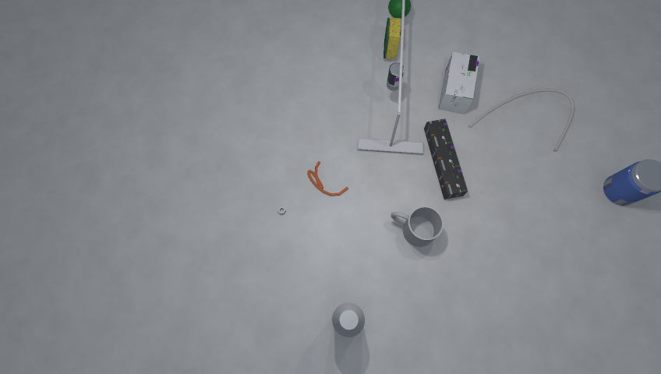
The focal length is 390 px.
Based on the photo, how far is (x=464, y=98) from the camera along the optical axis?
0.931m

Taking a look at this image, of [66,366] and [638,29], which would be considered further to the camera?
[638,29]

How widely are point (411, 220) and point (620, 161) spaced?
52.7 cm

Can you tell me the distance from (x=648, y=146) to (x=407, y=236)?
639 millimetres

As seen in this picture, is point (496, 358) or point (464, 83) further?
point (464, 83)

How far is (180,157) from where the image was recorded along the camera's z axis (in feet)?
3.229

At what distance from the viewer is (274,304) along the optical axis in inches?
34.01

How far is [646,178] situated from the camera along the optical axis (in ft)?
2.660

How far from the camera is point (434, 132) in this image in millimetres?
940

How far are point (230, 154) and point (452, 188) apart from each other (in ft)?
1.774

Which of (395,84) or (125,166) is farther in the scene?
(125,166)

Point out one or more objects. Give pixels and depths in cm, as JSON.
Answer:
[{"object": "box", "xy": [445, 159], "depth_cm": 91.7}, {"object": "ball", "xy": [397, 8], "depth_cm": 97.2}, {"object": "bottle", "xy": [348, 319], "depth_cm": 62.9}]

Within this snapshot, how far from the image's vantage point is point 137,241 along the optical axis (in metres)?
0.920

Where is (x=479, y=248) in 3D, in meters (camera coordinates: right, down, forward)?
(0.336, 0.140, 0.887)

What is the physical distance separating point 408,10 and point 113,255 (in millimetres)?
920

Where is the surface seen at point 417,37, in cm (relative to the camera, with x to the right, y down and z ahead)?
(23.7, -41.0, 107.4)

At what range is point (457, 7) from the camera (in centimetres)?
110.1

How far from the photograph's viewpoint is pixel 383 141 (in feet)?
3.169
